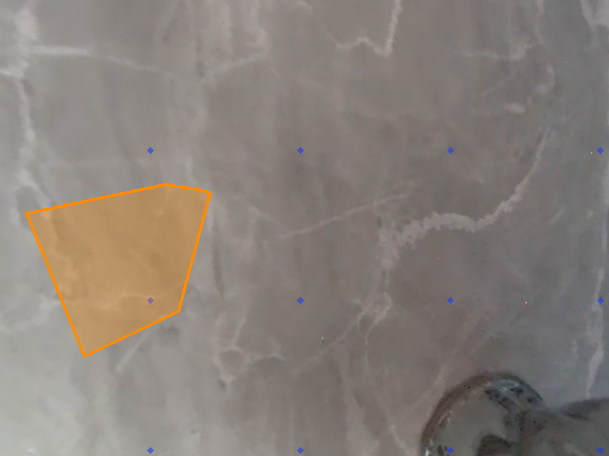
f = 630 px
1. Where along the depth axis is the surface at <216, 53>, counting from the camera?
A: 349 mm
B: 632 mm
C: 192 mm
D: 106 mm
D: 106 mm
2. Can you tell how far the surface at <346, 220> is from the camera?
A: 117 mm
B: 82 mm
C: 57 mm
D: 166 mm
A: 117 mm
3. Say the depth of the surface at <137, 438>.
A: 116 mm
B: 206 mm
A: 116 mm
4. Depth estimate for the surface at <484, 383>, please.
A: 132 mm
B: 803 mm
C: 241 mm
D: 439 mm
A: 132 mm
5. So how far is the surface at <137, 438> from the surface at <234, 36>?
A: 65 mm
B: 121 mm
A: 65 mm
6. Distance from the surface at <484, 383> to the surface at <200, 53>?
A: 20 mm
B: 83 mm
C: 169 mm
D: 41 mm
B: 83 mm
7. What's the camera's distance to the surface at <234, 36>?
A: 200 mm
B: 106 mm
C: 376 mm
B: 106 mm
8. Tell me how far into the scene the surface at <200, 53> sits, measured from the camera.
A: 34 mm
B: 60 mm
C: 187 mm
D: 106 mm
D: 106 mm
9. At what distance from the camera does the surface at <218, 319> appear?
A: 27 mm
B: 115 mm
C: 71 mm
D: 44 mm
B: 115 mm
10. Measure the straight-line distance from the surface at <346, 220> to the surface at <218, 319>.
27 mm
